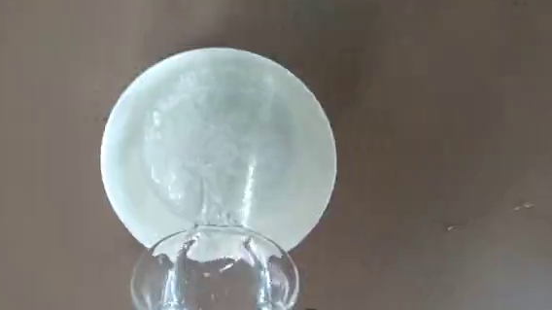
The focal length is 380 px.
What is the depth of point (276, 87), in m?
0.182
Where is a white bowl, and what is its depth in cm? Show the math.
Pixel: (218, 137)
Endpoints: (102, 145), (335, 151)
Span in pixels = √((335 - 102)² + (151 - 145)²) = 233 px
True span ≈ 11.5 cm
Distance = focal length · true span / span in pixels = 380 · 11.5 / 233 = 18.8 cm
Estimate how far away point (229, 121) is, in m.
0.204
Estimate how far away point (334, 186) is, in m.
0.244
